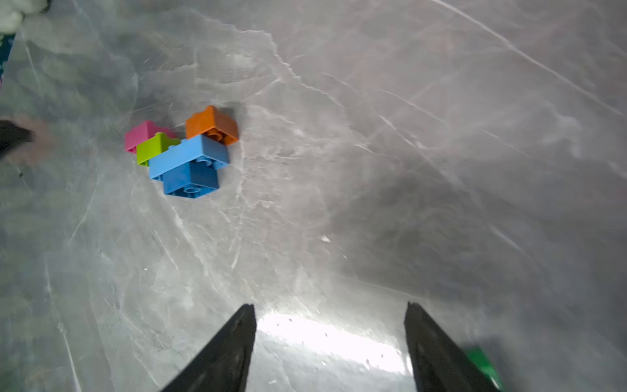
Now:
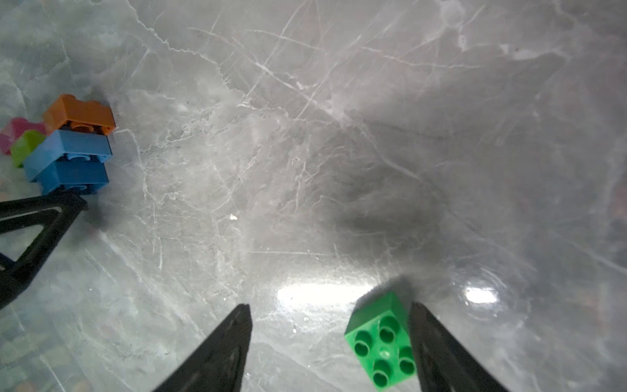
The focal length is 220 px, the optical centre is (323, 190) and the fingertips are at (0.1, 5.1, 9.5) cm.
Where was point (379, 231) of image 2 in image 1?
[475, 289]
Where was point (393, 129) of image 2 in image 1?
[503, 203]
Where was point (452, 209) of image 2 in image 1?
[551, 287]
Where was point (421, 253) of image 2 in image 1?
[515, 320]
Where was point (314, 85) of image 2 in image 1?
[433, 148]
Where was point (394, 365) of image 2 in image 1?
out of view
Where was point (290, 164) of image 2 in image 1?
[396, 206]
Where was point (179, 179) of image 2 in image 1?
[278, 191]
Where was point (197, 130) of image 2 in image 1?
[308, 154]
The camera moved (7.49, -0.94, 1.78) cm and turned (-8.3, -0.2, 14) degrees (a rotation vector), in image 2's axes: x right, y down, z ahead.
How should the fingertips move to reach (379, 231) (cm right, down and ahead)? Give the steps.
Match in image 1: (475, 289)
Lens distortion: small
Corrected for the turn = (475, 289) rotated by (8.3, 0.2, -14) degrees = (485, 216)
Parallax in x = 485 - 379 = 106 px
Pixels from centre = 485 - 323 = 162 px
Depth = (focal length * move right - pixels from centre * move ahead) / parallax = (220 * 7.49 - 162 * 1.78) / 106 = (1647.8 - 288.36) / 106 = 1359.44 / 106 = 12.8 cm
Right of the camera ≈ 3.3 cm
Down from the camera ≈ 2.2 cm
From the fingertips = (right, down, depth) - fingertips = (3.3, 2.2, 12.8) - (0.1, 5.1, 9.5) = (3.2, -2.9, 3.3) cm
Between the fingers? no
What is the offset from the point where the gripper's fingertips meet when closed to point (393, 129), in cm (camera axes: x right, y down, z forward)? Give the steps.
Match in image 1: (503, 203)
Lens distortion: small
Corrected for the turn = (503, 203) rotated by (8.3, 0.2, -14) degrees = (501, 126)
Parallax in x = 501 - 393 = 108 px
Pixels from centre = 501 - 323 = 178 px
Depth = (focal length * move right - pixels from centre * move ahead) / parallax = (220 * 7.49 - 178 * 1.78) / 108 = (1647.8 - 316.84) / 108 = 1330.96 / 108 = 12.3 cm
Right of the camera ≈ 3.9 cm
Down from the camera ≈ -3.2 cm
From the fingertips = (right, down, depth) - fingertips = (3.9, -3.2, 12.3) - (0.1, 5.1, 9.5) = (3.8, -8.3, 2.8) cm
Between the fingers? no
